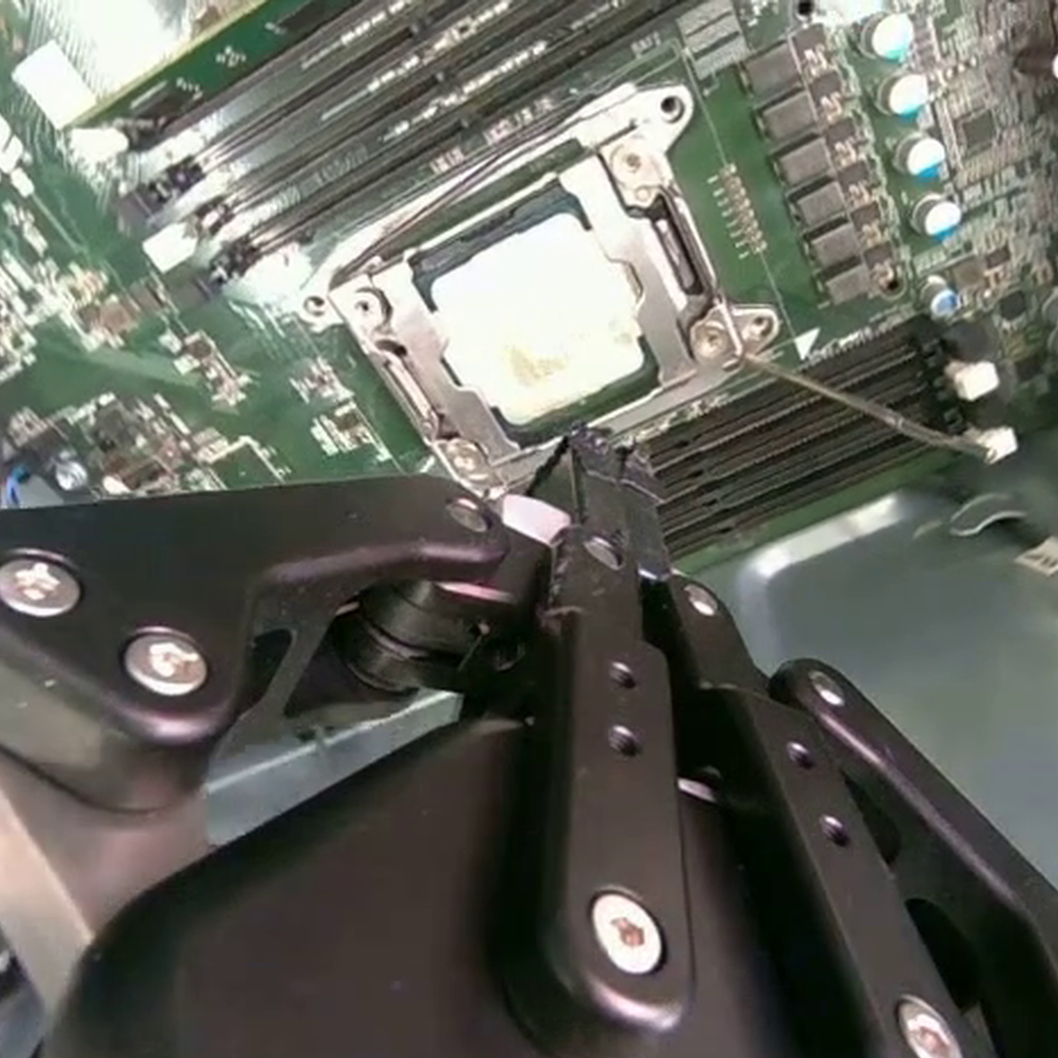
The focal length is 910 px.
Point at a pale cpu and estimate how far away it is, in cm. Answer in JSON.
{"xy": [532, 314], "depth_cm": 21.2}
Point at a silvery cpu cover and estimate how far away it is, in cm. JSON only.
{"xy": [405, 341], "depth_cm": 21.7}
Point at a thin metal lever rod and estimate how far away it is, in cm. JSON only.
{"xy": [879, 414], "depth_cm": 23.3}
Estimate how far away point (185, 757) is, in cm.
6.7
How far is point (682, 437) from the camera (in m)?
0.236
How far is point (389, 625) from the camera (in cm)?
10.7
